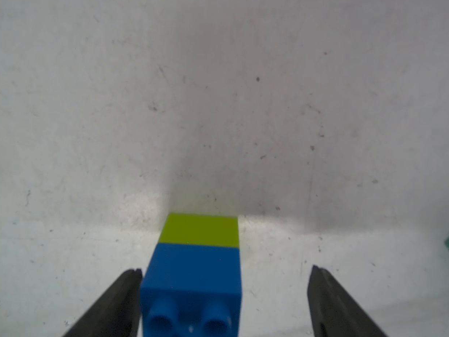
With the gripper as reference, the wider lime brick at (187,229) sits to the left.
To line up on the wider lime brick at (187,229), the camera view shows the gripper should go up.
The separation between the fingertips and the blue brick at (191,282) measures 1 inch.
